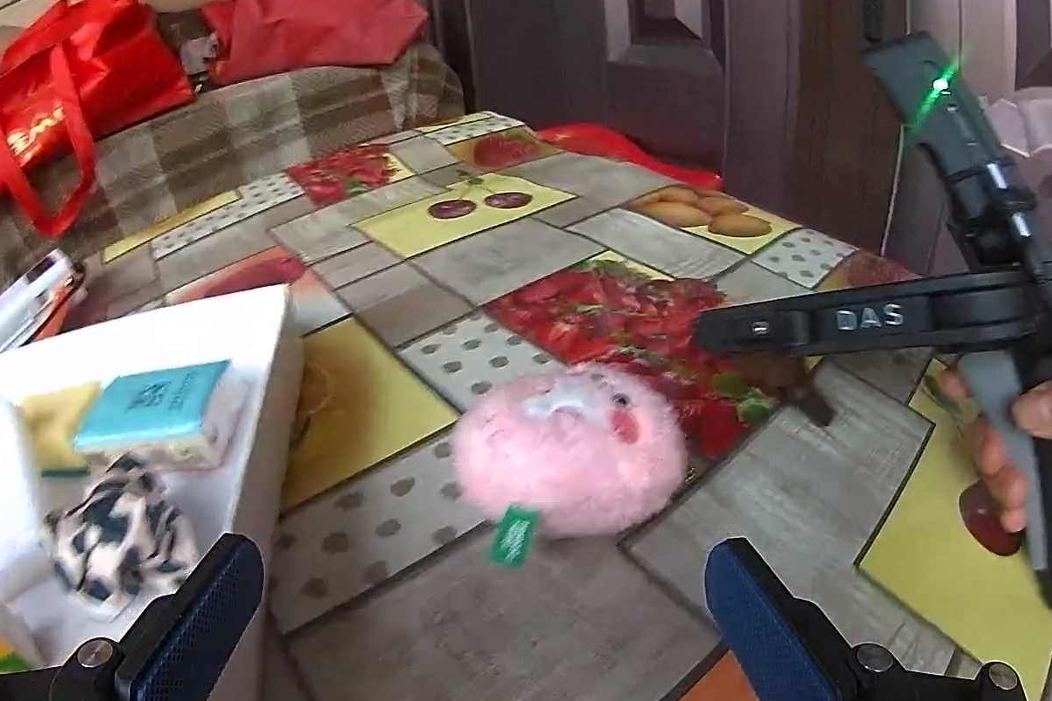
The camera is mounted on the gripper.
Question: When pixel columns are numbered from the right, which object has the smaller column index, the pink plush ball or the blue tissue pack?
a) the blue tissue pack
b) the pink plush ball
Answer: b

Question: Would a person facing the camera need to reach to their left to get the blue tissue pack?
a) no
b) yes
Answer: a

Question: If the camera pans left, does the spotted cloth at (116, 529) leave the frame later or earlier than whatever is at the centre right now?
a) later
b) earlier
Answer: a

